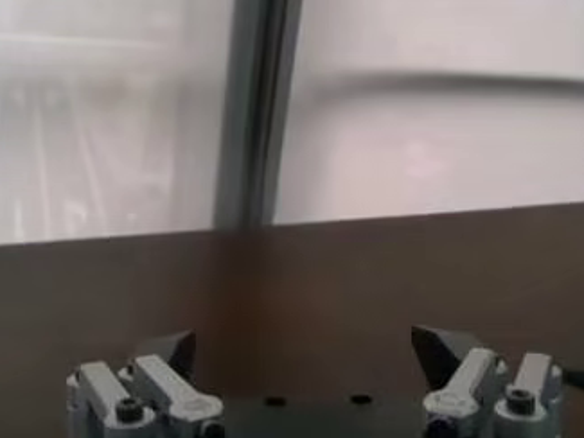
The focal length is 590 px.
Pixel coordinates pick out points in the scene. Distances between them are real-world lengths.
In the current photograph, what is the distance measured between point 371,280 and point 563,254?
28.9 cm

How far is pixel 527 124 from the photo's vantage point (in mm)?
1093

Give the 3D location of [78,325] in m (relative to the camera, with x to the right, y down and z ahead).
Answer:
(-0.190, 0.094, 0.523)

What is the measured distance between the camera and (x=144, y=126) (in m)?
0.813

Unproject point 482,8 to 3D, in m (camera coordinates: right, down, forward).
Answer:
(0.308, -0.341, 0.945)

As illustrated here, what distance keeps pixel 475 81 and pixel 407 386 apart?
2.159 ft

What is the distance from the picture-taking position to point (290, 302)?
1.956ft

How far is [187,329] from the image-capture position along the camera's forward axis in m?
0.539

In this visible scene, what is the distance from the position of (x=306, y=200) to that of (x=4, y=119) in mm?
471

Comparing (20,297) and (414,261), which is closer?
(20,297)

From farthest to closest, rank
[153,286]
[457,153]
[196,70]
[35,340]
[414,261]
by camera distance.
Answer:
[457,153] → [196,70] → [414,261] → [153,286] → [35,340]

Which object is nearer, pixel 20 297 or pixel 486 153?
pixel 20 297

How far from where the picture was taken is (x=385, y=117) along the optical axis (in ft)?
3.187

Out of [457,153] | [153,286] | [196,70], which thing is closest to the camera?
[153,286]

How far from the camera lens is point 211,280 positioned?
2.004 ft

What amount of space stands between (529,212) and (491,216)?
0.069 m

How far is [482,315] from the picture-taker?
62.5 cm

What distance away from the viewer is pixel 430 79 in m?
0.970

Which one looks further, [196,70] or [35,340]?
[196,70]

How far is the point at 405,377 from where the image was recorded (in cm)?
52.5

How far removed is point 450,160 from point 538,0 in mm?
302

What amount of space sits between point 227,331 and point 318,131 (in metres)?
0.472

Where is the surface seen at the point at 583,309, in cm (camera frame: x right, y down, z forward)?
(32.3, 10.0, 66.0)
